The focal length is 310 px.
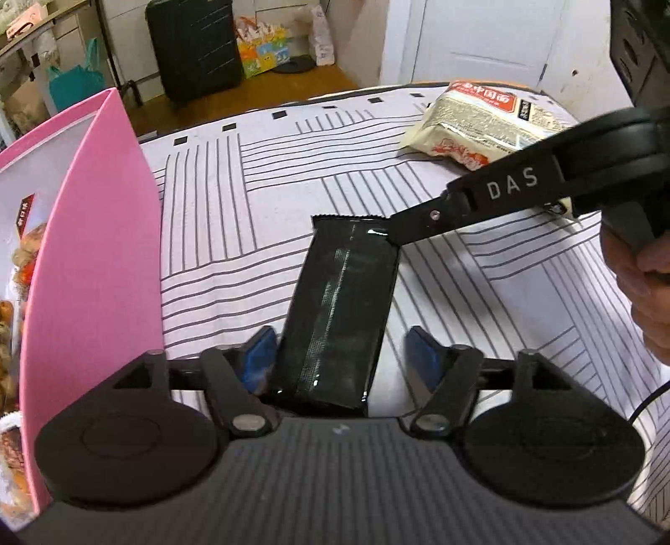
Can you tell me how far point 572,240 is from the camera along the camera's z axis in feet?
0.700

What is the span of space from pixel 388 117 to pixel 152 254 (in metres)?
0.258

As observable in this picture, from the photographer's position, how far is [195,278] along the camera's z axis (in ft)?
0.627

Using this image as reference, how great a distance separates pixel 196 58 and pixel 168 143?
3.622ft

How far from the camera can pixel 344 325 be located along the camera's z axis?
0.154 meters

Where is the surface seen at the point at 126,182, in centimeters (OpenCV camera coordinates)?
(-13.3, -4.8, 15.9)

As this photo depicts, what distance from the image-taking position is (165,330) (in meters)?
0.170

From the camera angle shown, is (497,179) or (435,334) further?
(435,334)

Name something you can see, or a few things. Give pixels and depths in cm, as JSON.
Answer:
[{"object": "black suitcase", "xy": [197, 46], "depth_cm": 97.4}, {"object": "black snack packet", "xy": [339, 310], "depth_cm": 15.9}, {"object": "white door", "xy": [473, 37], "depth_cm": 97.2}, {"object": "striped cloth", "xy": [234, 218], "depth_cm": 22.0}, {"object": "pink box", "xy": [90, 268], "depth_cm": 10.2}, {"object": "cream noodle bag", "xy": [486, 120], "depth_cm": 23.6}]

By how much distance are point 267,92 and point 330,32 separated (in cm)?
50.1

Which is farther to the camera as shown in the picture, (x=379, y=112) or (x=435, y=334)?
(x=379, y=112)

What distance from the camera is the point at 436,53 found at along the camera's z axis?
1.019 meters

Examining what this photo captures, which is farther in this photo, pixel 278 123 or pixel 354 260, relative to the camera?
pixel 278 123

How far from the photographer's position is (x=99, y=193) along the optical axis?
0.395 ft

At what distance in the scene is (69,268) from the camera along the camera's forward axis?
0.086m

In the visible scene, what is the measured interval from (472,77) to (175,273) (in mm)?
1451

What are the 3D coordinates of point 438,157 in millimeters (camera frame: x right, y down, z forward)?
(91, -93, 266)

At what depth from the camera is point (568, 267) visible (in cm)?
19.9
